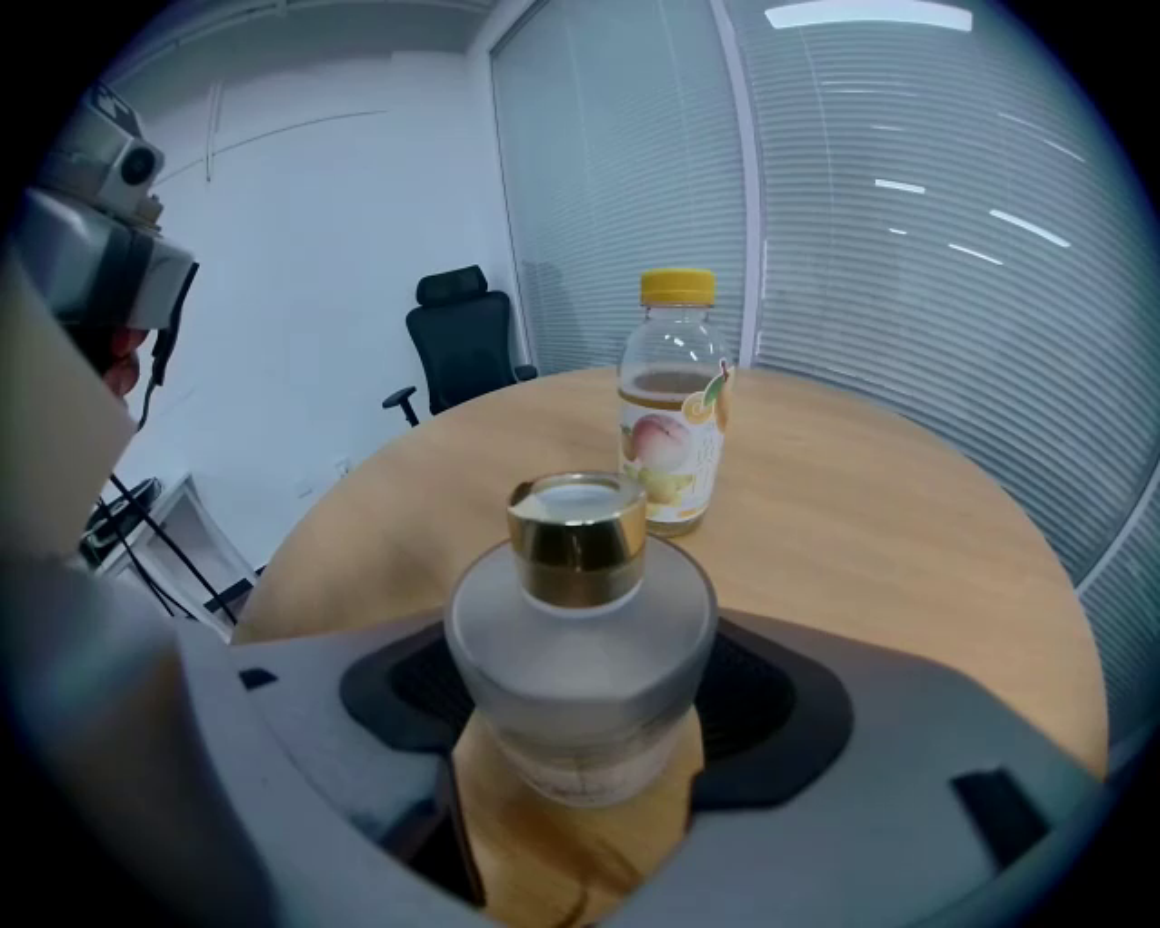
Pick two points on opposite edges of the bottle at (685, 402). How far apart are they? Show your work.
Physical size: about 6.3 cm
Opposite edges: (622, 402), (731, 402)
Size in pixels = 731 - 622 = 109 px
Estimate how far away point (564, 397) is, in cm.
48.6
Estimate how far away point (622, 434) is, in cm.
17.2
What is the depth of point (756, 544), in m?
0.178
